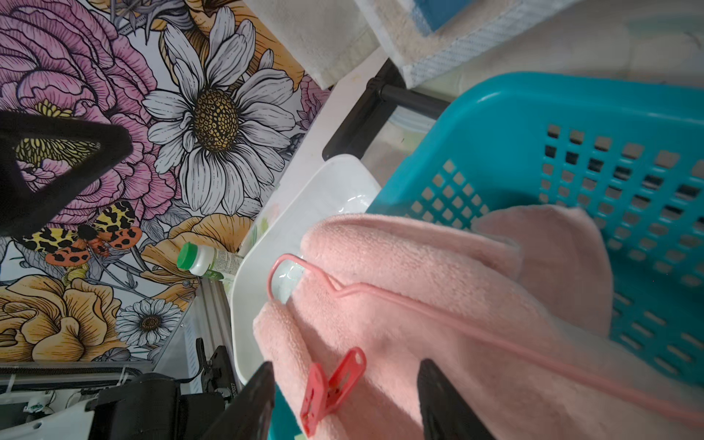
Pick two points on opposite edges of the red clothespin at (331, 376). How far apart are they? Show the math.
Physical size ≈ 5.0 cm
Edge pixels: (298, 418), (355, 347)
Apparent size = √((355 - 298)² + (418 - 347)²) = 91 px
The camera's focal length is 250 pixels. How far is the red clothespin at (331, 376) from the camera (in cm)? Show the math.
Depth = focal length · physical size / apparent size = 250 · 5.0 / 91 = 13.7 cm
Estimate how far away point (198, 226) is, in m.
0.52
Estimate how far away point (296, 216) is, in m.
0.33
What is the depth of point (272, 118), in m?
0.50
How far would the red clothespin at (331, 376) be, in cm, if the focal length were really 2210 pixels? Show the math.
Depth = focal length · physical size / apparent size = 2210 · 5.0 / 91 = 121.4 cm
